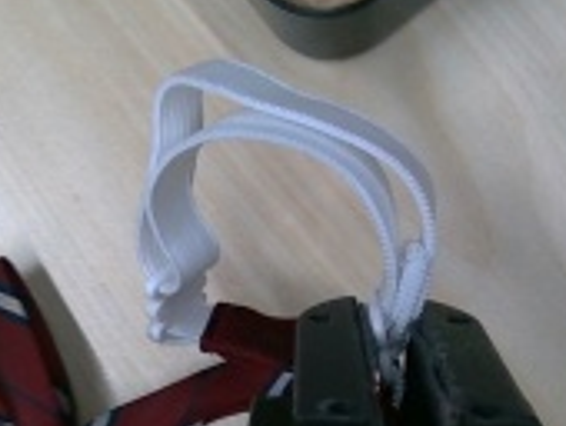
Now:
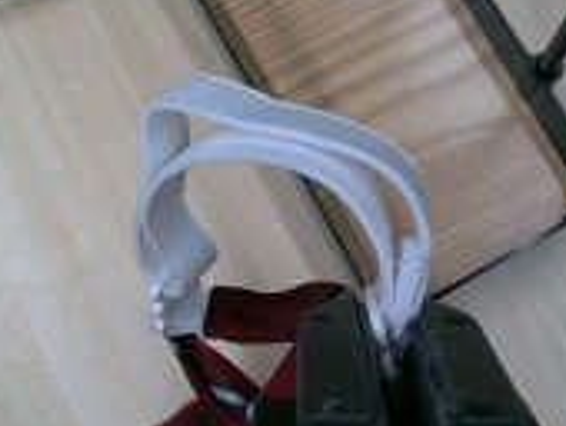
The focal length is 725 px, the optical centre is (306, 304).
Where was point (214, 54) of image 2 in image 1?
out of view
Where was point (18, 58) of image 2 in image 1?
out of view
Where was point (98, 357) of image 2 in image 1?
out of view
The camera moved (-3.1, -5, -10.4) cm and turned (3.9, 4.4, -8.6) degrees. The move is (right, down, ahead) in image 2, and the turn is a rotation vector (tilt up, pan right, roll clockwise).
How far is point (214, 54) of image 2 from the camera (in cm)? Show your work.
Same point in image 1: out of view, so can't triangulate
Estimated depth ≈ 30.0 cm
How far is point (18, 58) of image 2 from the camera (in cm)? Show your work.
Same point in image 1: out of view, so can't triangulate
Estimated depth ≈ 30.1 cm
